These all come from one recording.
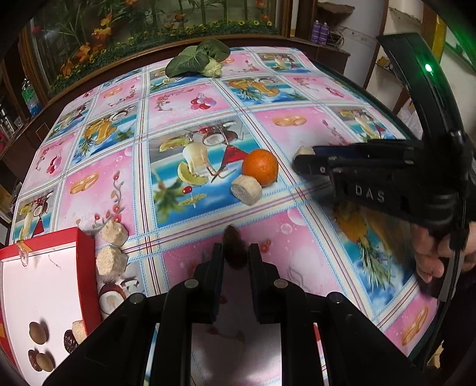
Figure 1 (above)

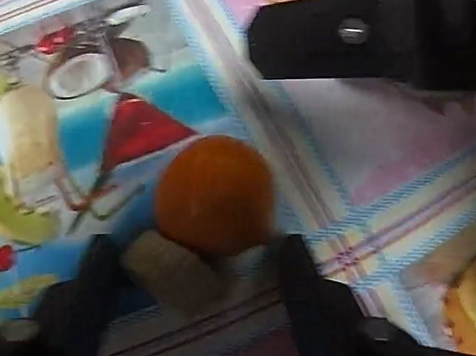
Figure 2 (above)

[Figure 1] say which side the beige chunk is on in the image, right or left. left
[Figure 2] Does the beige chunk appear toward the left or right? left
